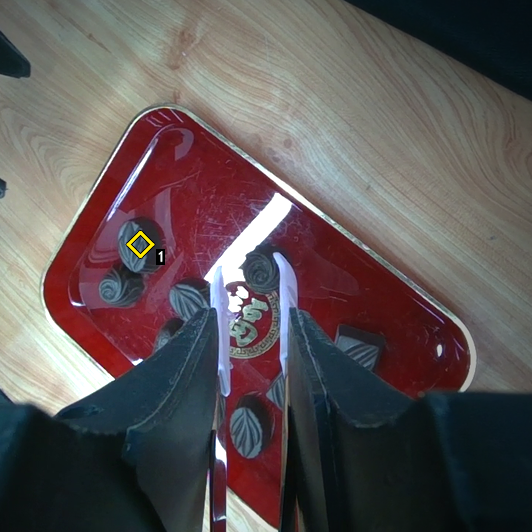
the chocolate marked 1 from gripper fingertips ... 16.4 cm
